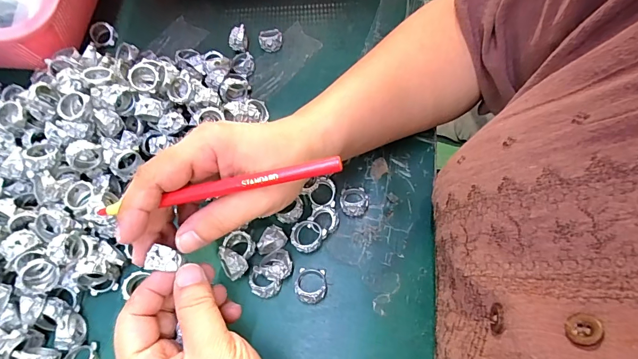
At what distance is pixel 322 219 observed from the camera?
0.30m

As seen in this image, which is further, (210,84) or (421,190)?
(210,84)

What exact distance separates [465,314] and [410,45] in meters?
0.19

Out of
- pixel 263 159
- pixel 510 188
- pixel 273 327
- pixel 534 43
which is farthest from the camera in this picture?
pixel 273 327

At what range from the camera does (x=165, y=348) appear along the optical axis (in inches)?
7.94

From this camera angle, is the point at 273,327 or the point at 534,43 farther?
the point at 273,327

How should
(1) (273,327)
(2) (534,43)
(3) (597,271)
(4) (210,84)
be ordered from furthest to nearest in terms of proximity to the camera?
1. (4) (210,84)
2. (1) (273,327)
3. (2) (534,43)
4. (3) (597,271)

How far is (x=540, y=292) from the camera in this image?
0.546ft

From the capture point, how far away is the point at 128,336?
192 mm

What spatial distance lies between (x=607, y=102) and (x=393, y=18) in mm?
269

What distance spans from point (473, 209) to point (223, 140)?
145 mm

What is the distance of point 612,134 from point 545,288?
0.07 metres

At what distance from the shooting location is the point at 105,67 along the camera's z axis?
31.4cm

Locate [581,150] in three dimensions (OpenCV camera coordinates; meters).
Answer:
(0.119, -0.013, 0.168)

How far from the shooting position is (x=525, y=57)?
0.820ft

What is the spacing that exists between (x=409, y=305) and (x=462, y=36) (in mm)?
207

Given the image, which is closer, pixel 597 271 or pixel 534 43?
pixel 597 271

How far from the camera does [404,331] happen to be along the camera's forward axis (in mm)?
268

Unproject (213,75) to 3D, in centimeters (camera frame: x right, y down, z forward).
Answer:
(-9.6, -9.6, 34.1)

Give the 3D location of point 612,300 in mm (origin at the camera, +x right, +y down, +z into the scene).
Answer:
(116, 48, 147)

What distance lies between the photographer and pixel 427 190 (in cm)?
31.0

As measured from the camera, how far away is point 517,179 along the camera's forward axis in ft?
0.61

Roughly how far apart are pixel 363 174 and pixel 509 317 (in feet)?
0.57
